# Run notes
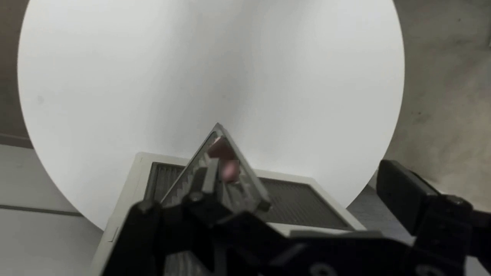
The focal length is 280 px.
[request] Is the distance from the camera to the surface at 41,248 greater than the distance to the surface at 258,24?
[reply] yes
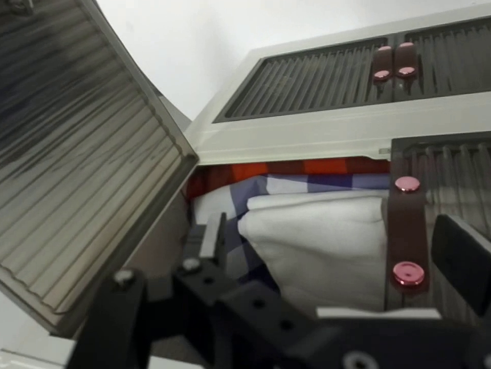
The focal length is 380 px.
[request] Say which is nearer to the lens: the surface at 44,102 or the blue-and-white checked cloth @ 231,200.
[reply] the surface at 44,102
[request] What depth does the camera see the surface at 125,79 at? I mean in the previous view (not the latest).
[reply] about 62 centimetres
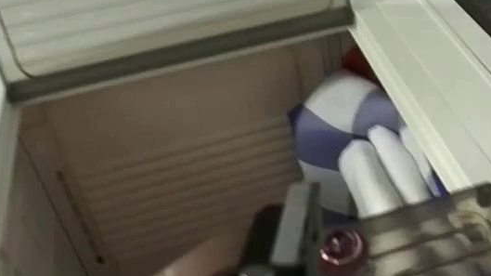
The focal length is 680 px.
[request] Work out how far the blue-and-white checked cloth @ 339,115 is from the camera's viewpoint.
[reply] about 46 centimetres
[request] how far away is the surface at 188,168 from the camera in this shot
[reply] about 54 centimetres
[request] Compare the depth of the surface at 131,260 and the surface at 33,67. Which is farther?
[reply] the surface at 131,260
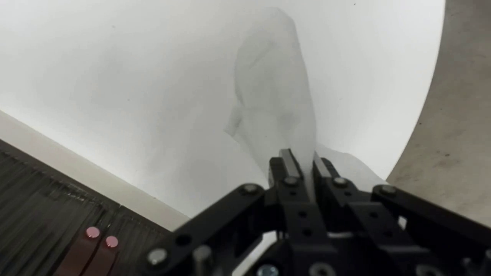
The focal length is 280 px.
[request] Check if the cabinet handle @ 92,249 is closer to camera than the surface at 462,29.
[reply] yes
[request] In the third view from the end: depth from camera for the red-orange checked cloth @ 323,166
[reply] about 35 centimetres
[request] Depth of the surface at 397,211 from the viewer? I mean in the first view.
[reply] about 14 centimetres
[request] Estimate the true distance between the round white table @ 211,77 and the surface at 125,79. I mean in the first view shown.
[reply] about 19 centimetres
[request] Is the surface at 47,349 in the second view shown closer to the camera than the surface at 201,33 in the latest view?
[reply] yes
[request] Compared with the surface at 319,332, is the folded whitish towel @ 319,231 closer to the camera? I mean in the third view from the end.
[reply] no
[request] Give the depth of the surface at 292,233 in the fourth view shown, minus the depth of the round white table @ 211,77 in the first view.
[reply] -56 centimetres
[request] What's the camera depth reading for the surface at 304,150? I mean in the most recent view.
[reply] about 16 centimetres
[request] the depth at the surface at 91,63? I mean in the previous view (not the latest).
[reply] about 44 centimetres
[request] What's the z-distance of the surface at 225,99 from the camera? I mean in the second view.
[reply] about 50 centimetres
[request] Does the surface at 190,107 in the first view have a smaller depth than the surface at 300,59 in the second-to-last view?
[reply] no
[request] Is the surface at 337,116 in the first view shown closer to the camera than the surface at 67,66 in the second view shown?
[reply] no
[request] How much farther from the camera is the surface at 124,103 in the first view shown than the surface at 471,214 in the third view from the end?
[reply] 41 centimetres
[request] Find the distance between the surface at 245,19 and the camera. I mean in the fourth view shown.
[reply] about 35 centimetres
